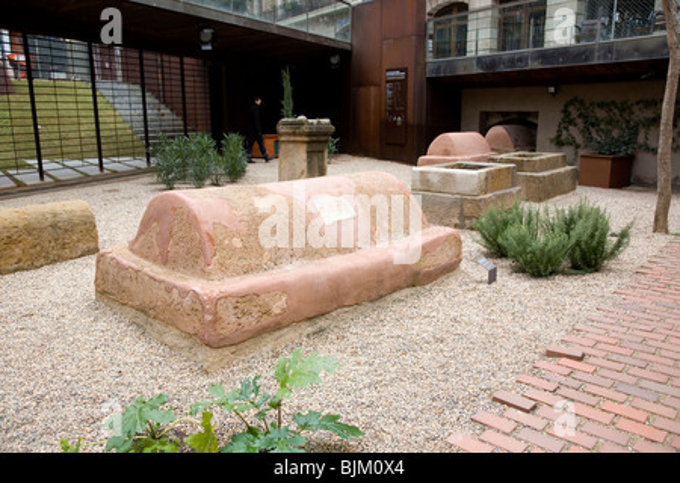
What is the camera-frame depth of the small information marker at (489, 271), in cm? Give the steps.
Edge pixels: (480, 256), (494, 282)
Physical size parallel to the image plane: about 24.2 cm
Apparent size = sqrt((494 - 480)^2 + (282 - 256)^2) = 30 px
Focal length: about 520 px
Distance = focal length * physical size / apparent size = 520 * 24.2 / 30 = 419.5 cm
